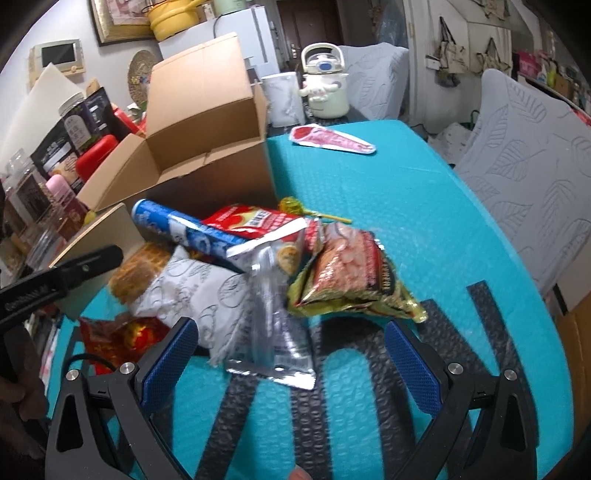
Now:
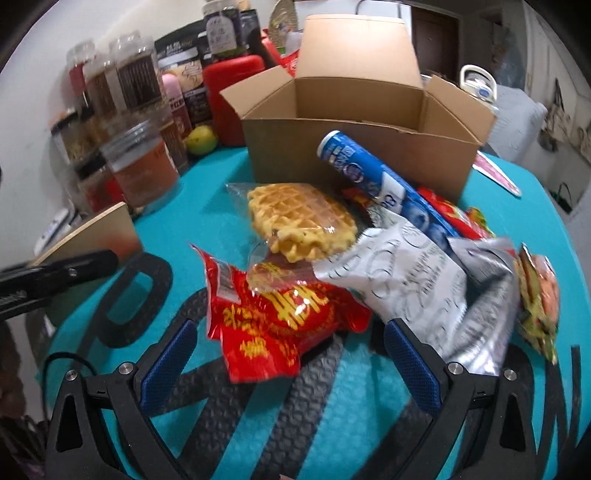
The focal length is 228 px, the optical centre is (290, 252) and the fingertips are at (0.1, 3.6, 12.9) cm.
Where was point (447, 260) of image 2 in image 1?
[212, 274]
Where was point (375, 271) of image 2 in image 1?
[153, 302]
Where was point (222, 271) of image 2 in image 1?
[93, 326]
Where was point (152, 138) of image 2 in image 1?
[56, 239]
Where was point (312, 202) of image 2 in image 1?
[142, 259]
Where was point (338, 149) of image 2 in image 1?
[140, 216]
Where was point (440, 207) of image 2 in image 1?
[225, 223]
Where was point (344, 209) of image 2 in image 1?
[166, 254]
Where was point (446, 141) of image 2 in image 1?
[230, 158]
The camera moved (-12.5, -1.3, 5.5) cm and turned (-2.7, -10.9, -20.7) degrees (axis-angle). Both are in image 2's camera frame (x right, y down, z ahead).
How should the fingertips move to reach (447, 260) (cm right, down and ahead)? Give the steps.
Same point in image 1: (212, 274)
Lens distortion: too large to triangulate
Estimated depth ≈ 11.4 cm
Right of the camera ≈ 9.5 cm
Down from the camera ≈ 0.5 cm
From the fingertips = (right, down, depth) - fingertips = (9.5, 0.5, 11.4) - (0.1, 3.6, 12.9) = (9.4, -3.1, -1.5) cm
Between the fingers? no
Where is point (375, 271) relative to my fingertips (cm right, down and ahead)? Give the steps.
Same point in image 1: (153, 302)
Lens distortion: too large to triangulate
Estimated depth ≈ 11.6 cm
Right of the camera ≈ 4.6 cm
Down from the camera ≈ 1.0 cm
From the fingertips = (right, down, depth) - fingertips = (4.6, 1.0, 11.6) - (0.1, 3.6, 12.9) = (4.5, -2.6, -1.3) cm
Between the fingers? no
